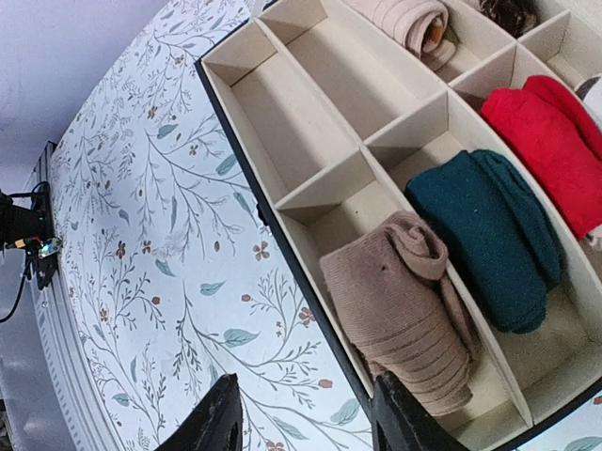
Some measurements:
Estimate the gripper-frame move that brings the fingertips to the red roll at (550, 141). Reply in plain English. The fingertips will meet the red roll at (550, 141) after a gripper-frame move of 11.6 centimeters right, 7.3 centimeters up and 6.0 centimeters forward.
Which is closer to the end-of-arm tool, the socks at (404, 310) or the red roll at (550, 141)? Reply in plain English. Between the socks at (404, 310) and the red roll at (550, 141), the closer to the fingers is the socks.
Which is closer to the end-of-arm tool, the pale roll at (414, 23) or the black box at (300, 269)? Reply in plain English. Between the pale roll at (414, 23) and the black box at (300, 269), the closer to the fingers is the black box.
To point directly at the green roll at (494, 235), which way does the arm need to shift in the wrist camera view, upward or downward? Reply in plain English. The gripper, to aim squarely at the green roll at (494, 235), must move in the image up.
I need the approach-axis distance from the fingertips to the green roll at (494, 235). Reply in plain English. Along the gripper's pointing direction, the green roll at (494, 235) lies ahead of the fingertips by 4.6 centimeters.
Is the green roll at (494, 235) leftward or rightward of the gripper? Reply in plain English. In this image, the green roll at (494, 235) sits on the gripper's right.
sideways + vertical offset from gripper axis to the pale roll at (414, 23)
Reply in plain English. Aligning the claw with the pale roll at (414, 23) in the gripper frame takes 6.7 centimeters right and 12.8 centimeters up.
